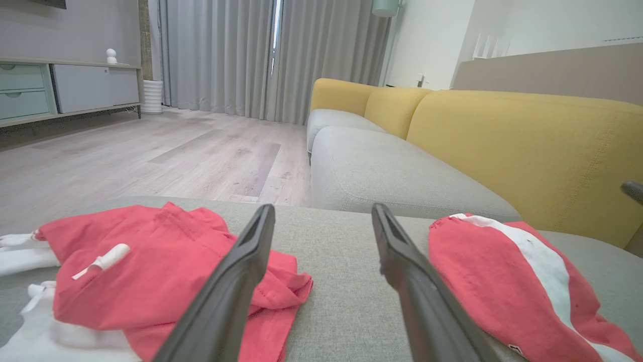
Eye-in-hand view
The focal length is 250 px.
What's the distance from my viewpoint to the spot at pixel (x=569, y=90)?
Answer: Roughly 0.912 m.
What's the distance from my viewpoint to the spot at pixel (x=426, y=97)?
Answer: Roughly 1.490 m.
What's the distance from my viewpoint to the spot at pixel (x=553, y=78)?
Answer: Roughly 0.980 m.
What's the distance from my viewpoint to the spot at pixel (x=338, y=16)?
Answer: Roughly 3.053 m.
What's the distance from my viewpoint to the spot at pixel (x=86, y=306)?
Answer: Roughly 0.158 m.
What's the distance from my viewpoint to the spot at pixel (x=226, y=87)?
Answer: Roughly 3.275 m.
